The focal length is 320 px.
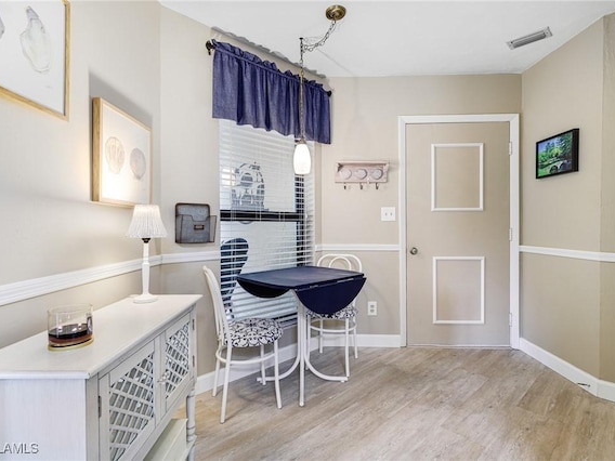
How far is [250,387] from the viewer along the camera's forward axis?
221 centimetres

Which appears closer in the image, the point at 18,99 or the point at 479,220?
the point at 18,99

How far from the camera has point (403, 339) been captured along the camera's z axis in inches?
114

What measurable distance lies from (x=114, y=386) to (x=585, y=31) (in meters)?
3.26

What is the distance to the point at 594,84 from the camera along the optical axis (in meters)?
2.09

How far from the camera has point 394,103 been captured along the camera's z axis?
288 cm

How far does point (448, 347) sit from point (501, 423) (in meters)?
1.08

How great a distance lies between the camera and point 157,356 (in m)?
1.13

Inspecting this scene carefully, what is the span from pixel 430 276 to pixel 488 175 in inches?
40.2

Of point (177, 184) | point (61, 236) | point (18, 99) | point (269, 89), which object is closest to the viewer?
point (18, 99)

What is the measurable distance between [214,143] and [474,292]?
2502 mm

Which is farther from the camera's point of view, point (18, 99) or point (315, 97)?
point (315, 97)

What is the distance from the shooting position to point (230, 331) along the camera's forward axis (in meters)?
1.92

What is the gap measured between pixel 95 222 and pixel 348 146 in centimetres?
209

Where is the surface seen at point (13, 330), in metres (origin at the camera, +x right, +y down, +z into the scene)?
(-0.94, 0.32, 1.03)

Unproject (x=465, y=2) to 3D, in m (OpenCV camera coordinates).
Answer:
(0.95, -1.38, 1.94)

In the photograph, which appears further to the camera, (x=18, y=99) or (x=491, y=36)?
(x=491, y=36)

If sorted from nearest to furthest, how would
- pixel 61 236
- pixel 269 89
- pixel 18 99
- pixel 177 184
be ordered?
1. pixel 18 99
2. pixel 61 236
3. pixel 177 184
4. pixel 269 89

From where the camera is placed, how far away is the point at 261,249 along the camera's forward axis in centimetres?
255

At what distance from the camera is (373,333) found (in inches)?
114

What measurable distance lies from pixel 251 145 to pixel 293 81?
2.17 feet

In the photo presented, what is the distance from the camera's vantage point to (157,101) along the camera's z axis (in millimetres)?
1964

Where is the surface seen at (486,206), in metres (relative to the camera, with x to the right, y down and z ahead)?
(1.58, -0.22, 2.82)
